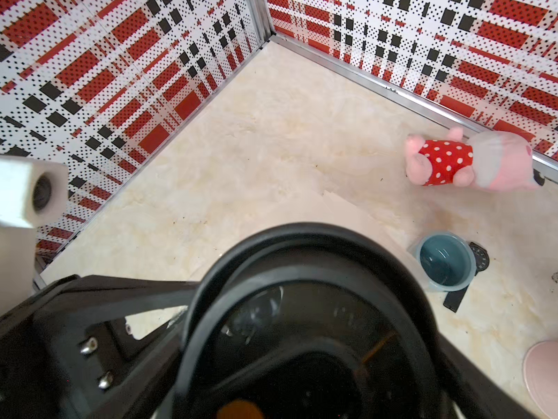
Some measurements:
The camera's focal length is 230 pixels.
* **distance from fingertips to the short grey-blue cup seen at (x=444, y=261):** 35.8 cm.
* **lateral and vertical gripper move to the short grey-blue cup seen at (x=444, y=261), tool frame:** 22.2 cm to the right; 15.2 cm down.
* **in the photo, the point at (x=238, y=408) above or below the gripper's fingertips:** Below.
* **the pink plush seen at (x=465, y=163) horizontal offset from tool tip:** 25.6 cm to the right.
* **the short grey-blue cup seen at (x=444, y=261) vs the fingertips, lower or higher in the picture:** Higher.
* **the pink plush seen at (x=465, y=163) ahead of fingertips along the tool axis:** 30.2 cm.
